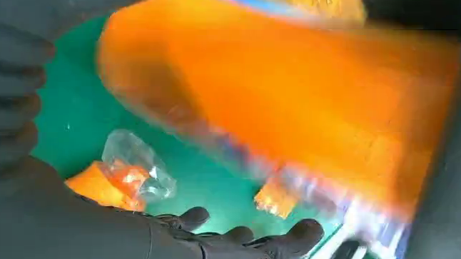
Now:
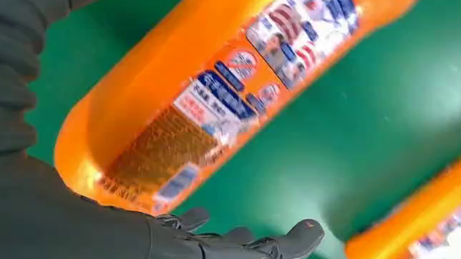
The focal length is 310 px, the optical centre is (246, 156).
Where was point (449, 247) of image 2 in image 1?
out of view
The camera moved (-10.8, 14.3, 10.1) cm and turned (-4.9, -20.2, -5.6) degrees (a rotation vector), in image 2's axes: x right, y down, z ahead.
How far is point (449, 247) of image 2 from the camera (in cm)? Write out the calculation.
Match in image 1: out of view, so can't triangulate
Depth by eye ≈ 65.9 cm
